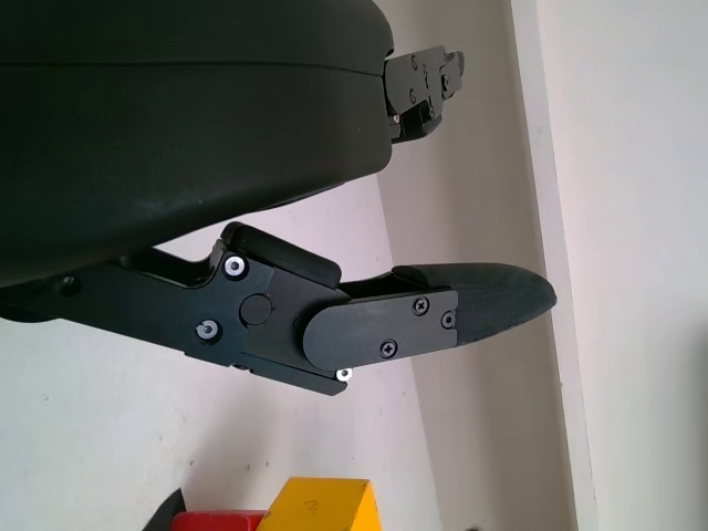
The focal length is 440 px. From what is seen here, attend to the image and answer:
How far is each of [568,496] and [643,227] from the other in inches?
14.84

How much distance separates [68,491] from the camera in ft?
0.538

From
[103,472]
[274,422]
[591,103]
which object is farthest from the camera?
[591,103]

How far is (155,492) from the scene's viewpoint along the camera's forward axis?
19.9 cm

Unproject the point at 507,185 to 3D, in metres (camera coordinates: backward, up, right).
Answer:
(-0.526, 0.093, 0.186)

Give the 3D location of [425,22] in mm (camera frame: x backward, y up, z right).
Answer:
(-511, 283, 85)

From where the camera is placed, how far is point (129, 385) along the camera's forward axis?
195 mm

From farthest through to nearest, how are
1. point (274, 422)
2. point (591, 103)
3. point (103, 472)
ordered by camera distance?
point (591, 103), point (274, 422), point (103, 472)

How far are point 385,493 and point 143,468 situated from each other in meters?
0.326

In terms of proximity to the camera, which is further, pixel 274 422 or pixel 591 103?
pixel 591 103

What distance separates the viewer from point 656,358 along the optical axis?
533 mm

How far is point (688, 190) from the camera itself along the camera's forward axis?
0.484m

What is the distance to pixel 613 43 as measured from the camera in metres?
0.470

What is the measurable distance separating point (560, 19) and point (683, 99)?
15.8 centimetres

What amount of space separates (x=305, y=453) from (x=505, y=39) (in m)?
0.475

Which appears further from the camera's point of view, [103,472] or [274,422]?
[274,422]

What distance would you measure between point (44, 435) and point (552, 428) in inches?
23.05

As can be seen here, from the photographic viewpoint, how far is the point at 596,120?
49.2cm

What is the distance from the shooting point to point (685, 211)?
48.9cm

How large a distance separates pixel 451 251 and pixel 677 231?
0.257 metres

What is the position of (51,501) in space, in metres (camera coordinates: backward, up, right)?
(-0.158, -0.088, -0.111)

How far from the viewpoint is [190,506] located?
0.217 m

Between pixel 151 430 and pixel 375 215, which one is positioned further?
pixel 375 215
